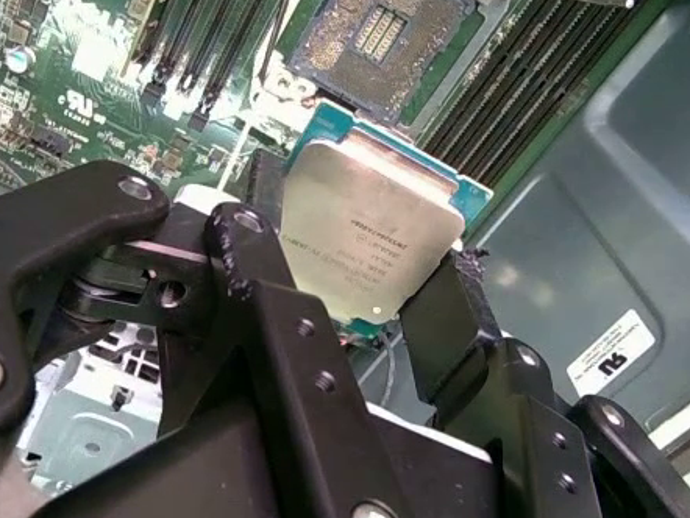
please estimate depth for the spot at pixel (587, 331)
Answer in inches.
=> The range from the camera to the spot at pixel (587, 331) is 8.3 inches.
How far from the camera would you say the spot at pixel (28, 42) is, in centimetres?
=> The spot at pixel (28, 42) lies at roughly 24.0 centimetres from the camera.
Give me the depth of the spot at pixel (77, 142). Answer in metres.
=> The range from the camera to the spot at pixel (77, 142) is 0.265 metres.
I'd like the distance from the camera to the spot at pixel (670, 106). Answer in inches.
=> From the viewpoint of this photo, the spot at pixel (670, 106) is 9.0 inches away.
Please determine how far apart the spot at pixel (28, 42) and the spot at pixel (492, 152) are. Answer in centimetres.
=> The spot at pixel (28, 42) and the spot at pixel (492, 152) are 19.8 centimetres apart.
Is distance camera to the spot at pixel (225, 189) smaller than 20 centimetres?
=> no
